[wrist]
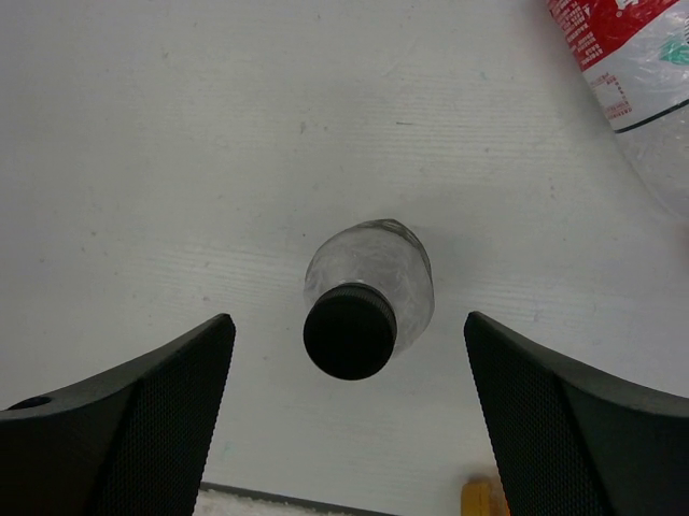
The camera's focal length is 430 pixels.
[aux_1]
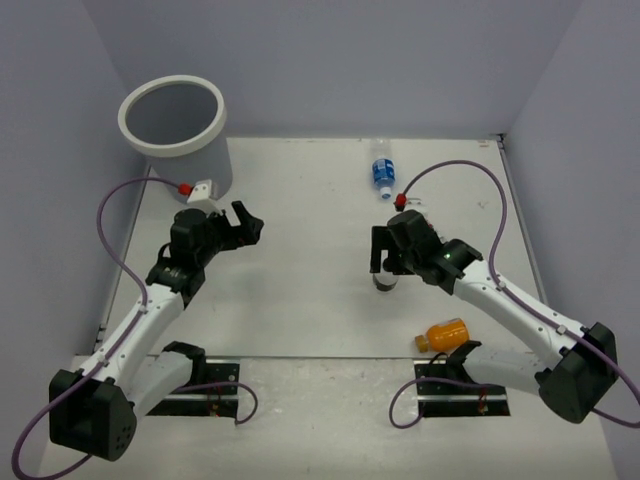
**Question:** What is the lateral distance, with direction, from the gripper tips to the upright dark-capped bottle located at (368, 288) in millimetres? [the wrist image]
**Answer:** 7 right

